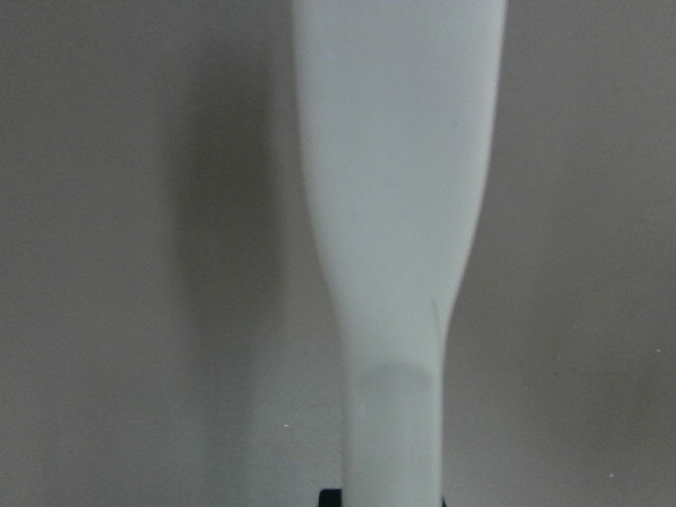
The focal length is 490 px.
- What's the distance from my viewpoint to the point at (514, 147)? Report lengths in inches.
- 11.1 in
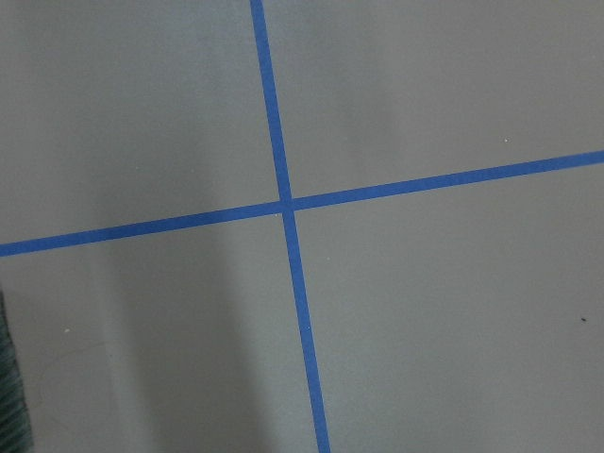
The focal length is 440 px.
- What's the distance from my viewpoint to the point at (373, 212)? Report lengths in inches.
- 14.1 in
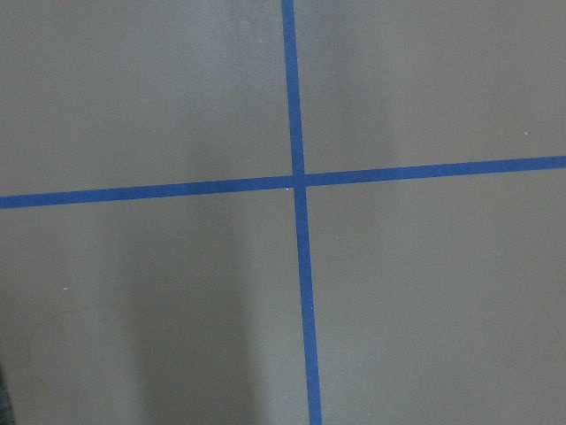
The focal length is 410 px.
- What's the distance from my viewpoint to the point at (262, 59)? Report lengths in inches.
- 13.1 in
